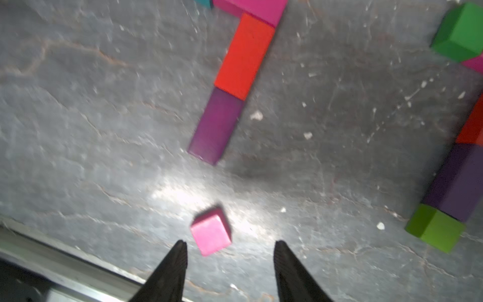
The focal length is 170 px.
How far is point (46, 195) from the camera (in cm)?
17.1
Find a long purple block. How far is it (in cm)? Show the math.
Pixel: (224, 108)
Edge pixels: (201, 159), (230, 94)
Size in the image = √((230 − 201)² + (159 − 94)²) = 71 px
Real size ≈ 5.9 cm
Depth = focal length × real size ÷ size in the image = 170 × 5.9 ÷ 71 = 14.1 cm
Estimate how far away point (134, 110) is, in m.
0.163
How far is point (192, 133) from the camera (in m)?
0.165
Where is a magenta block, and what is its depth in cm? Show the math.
Pixel: (210, 230)
Edge pixels: (194, 240), (227, 224)
Size in the image = √((227 − 194)² + (240 − 224)²) = 37 px
Real size ≈ 3.3 cm
Depth = focal length × real size ÷ size in the image = 170 × 3.3 ÷ 37 = 15.2 cm
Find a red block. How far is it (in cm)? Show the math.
Pixel: (253, 35)
Edge pixels: (228, 50), (260, 63)
Size in the image = √((260 − 228)² + (63 − 50)²) = 35 px
Real size ≈ 3.0 cm
Depth = focal length × real size ÷ size in the image = 170 × 3.0 ÷ 35 = 14.6 cm
